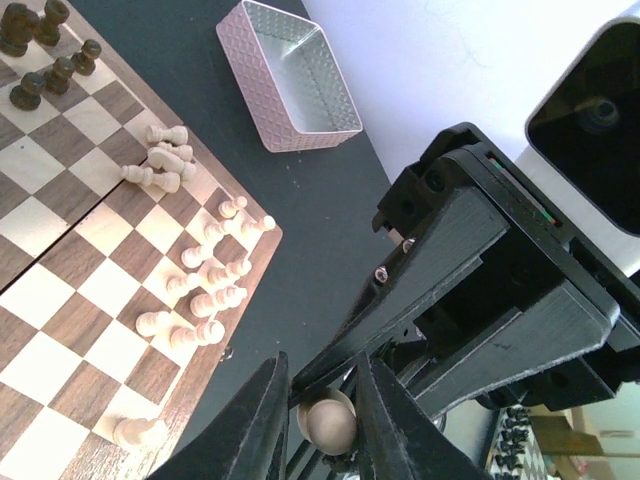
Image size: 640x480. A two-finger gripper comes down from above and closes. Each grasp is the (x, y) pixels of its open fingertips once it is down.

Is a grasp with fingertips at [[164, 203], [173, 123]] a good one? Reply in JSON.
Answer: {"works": true}

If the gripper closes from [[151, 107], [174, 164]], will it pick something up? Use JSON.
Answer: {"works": false, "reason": "finger_hits_object"}

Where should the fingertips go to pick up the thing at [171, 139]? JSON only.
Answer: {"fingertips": [[121, 124], [194, 202]]}

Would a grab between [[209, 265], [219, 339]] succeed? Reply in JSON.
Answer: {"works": false, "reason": "blocked"}

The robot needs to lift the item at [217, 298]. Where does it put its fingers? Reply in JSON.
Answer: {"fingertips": [[181, 289], [243, 313]]}

